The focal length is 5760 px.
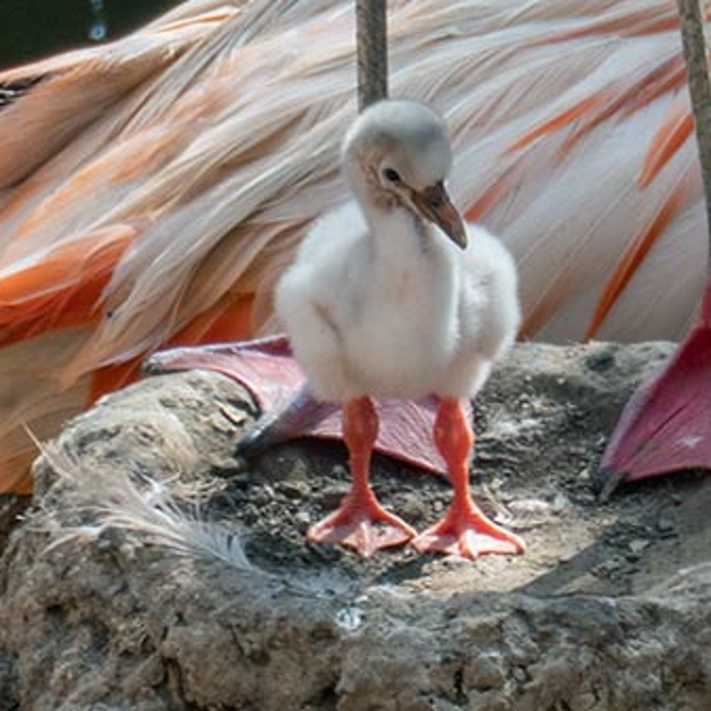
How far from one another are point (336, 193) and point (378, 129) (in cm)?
115

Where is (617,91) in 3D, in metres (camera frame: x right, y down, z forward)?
(0.33, -0.33, 7.17)

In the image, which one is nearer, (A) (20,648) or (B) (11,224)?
(A) (20,648)

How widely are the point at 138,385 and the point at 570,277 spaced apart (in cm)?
74

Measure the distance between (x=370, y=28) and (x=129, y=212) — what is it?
742mm

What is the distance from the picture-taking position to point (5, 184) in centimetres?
758

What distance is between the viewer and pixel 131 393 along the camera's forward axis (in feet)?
21.1

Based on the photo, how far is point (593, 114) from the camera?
23.5ft

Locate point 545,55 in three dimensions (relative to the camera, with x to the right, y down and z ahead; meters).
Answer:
(0.24, -0.38, 7.28)

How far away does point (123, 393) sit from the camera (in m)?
6.45

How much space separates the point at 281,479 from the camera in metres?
6.42

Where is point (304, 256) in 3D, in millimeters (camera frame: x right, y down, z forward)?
(-56, -110, 6391)

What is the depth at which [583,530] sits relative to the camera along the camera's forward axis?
634 cm

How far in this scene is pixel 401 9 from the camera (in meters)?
7.55

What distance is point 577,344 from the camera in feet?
23.1

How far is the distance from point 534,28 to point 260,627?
6.72ft

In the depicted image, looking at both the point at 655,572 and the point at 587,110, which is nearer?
the point at 655,572

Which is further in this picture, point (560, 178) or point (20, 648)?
point (560, 178)

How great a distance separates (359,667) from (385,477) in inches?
51.7

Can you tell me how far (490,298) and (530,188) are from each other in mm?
967

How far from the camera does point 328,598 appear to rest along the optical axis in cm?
553
